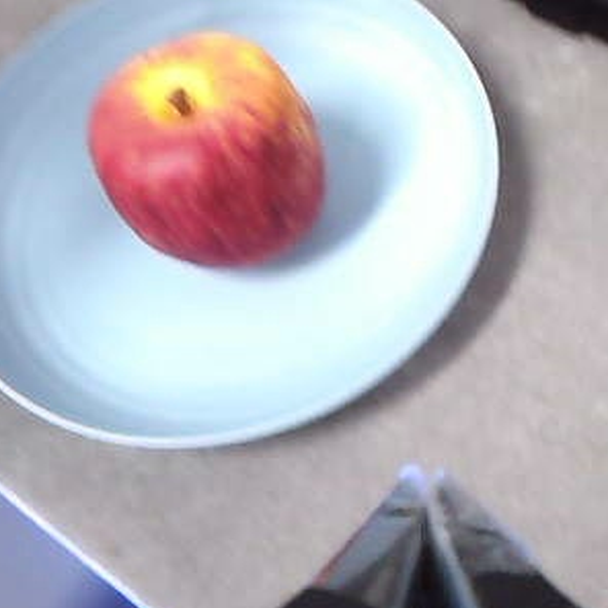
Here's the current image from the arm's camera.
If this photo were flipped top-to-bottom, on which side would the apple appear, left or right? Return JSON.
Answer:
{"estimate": "left"}
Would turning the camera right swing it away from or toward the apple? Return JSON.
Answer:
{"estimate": "away from"}
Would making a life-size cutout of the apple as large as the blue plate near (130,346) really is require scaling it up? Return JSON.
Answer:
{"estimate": "yes"}
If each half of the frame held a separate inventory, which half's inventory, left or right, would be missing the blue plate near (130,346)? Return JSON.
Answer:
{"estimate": "right"}
